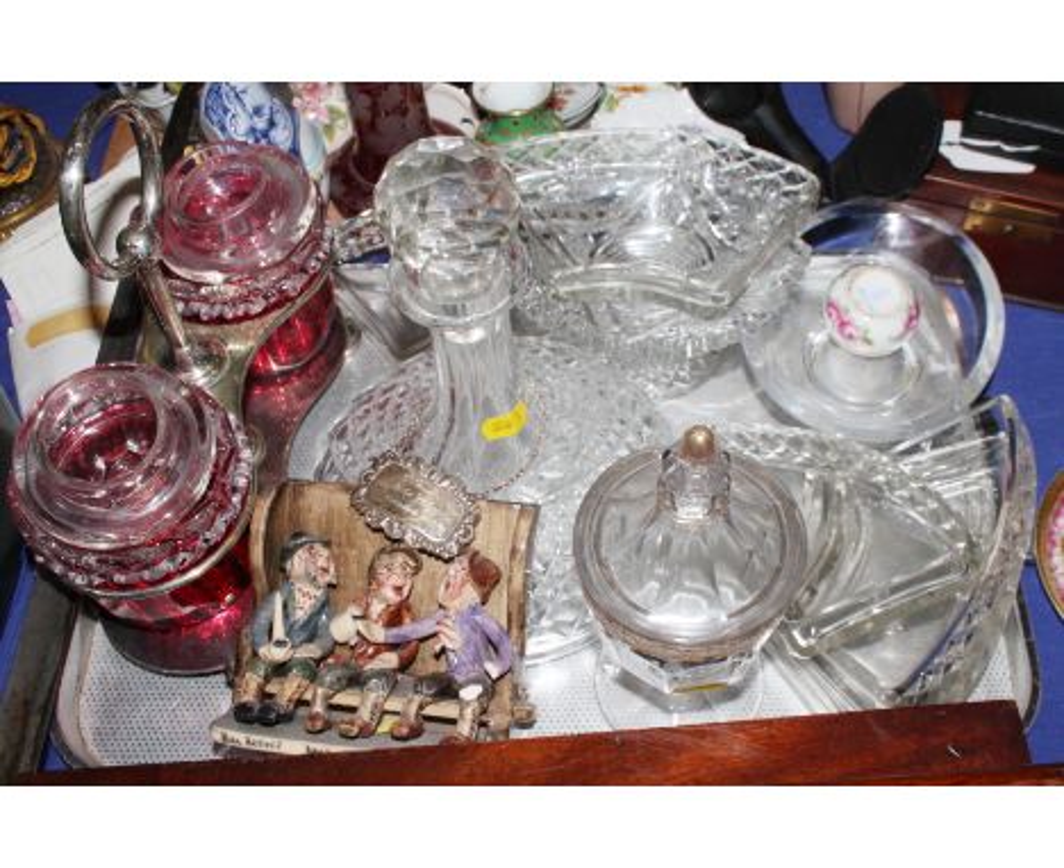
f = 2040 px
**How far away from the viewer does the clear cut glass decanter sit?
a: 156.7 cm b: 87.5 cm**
b

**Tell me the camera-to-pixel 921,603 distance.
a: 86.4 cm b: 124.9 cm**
a

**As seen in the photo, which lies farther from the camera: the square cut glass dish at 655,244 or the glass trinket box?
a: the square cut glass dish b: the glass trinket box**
a

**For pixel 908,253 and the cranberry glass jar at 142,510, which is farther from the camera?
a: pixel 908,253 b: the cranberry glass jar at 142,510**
a

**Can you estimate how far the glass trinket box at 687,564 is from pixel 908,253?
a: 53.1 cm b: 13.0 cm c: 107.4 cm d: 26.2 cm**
d

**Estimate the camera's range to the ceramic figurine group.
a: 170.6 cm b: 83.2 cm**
b

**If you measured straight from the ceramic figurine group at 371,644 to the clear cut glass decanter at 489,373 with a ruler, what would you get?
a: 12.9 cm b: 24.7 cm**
a

